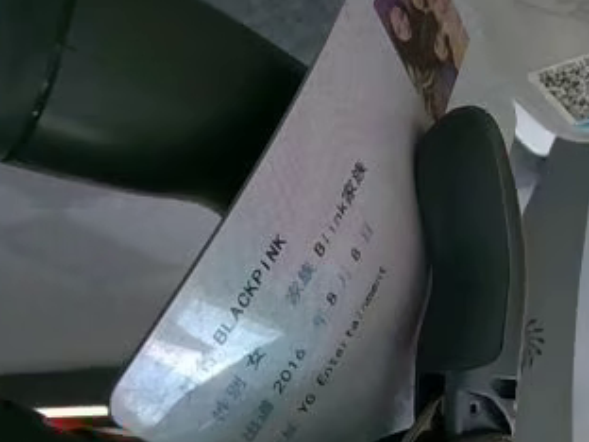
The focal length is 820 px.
Input: distance camera the point at (x=542, y=274)
Reply in plain English.
Output: The point at (x=542, y=274) sits about 4.1 feet away.
Input: Let me know whether the point at (x=535, y=422) is farther from the camera than 7 feet.
Output: No.
Input: depth from camera for the point at (x=550, y=323)
Reply in plain English.
Output: The depth is 3.9 feet.
